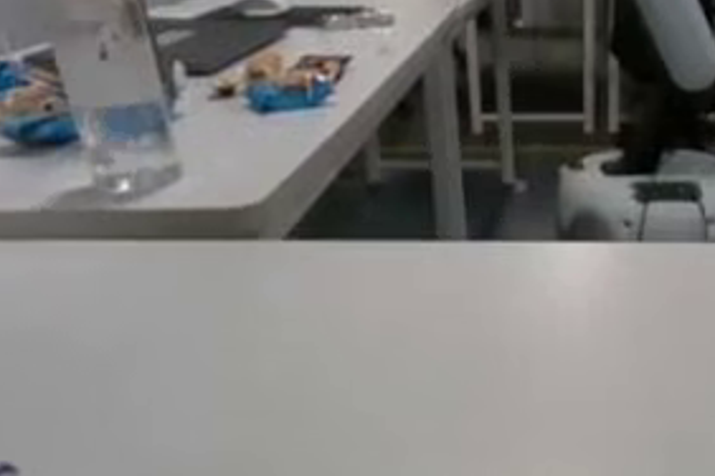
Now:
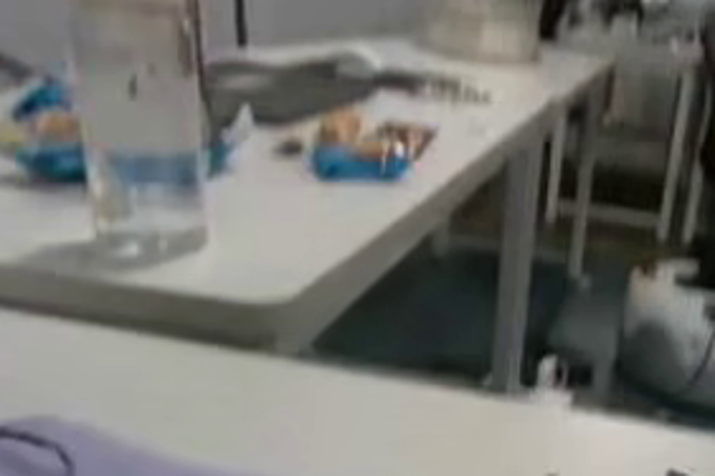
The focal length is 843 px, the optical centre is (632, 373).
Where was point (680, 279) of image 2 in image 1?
[607, 166]
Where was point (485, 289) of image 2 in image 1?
[426, 209]
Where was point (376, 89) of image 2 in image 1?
[288, 27]
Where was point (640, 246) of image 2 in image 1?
[568, 144]
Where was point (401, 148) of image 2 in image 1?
[322, 76]
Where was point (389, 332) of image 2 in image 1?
hidden
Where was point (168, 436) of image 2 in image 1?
[205, 293]
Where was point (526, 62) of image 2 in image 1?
out of view
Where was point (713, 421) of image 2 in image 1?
hidden
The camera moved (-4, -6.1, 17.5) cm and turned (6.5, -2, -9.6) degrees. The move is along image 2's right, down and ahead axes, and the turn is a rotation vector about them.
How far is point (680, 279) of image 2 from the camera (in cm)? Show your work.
In image 1: (607, 166)
Lens distortion: small
Without the rotation = (607, 166) rotated by (-6.5, 2, 9.6) degrees = (663, 266)
Disparity in x = 663 - 680 = -17 px
Pixels from centre = 663 - 632 = 31 px
Depth = (focal length * move right - pixels from centre * move ahead) / disparity = (843 * (-4) - 31 * 17.5) / (-17) = (-3372 - 542.5) / (-17) = -3914.5 / (-17) = 230.3 cm
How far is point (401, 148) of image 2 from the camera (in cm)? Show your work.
In image 1: (322, 76)
Lens distortion: small
Without the rotation = (322, 76) rotated by (-6.5, 2, 9.6) degrees = (408, 140)
Disparity in y = 140 - 148 = -8 px, too small to triangulate
Depth by eye ~ 88.3 cm
